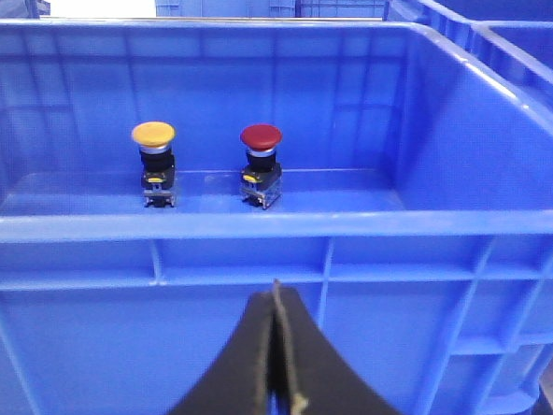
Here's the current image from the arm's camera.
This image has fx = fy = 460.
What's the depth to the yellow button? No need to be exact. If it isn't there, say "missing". The yellow button sits about 0.42 m away.
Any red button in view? Yes
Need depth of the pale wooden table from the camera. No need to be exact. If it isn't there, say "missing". missing
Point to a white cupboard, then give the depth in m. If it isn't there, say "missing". missing
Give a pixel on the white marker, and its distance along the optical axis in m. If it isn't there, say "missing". missing
